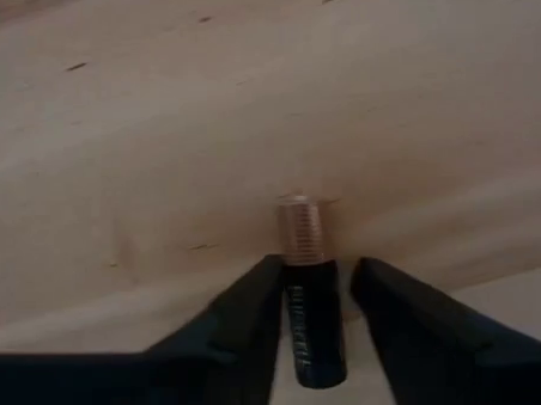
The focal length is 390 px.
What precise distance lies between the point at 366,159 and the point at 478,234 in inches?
1.29

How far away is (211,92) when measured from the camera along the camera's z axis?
10.1 cm

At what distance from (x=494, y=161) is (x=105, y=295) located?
0.108 meters

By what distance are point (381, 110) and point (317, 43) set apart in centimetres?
2.3

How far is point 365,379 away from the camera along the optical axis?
99 mm

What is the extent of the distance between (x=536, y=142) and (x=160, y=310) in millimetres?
104

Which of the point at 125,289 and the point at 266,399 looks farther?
the point at 125,289

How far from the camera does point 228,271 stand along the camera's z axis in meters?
0.104

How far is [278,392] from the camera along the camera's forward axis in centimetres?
10.4

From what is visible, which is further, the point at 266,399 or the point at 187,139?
the point at 187,139

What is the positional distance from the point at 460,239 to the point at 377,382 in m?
0.043

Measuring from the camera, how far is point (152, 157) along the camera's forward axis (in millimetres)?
105

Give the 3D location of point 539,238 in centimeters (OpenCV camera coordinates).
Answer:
(6.5, 0.9, 9.0)

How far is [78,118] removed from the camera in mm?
108

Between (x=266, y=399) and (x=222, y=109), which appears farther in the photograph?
(x=222, y=109)

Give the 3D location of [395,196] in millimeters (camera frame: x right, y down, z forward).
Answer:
(31, -1, 95)

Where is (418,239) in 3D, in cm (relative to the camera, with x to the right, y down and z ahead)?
(3.7, 0.9, 9.5)

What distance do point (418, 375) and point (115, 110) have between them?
9.7 centimetres

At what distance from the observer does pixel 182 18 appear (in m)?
0.101

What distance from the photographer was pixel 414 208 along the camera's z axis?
94 millimetres

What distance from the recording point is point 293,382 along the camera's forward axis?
103mm
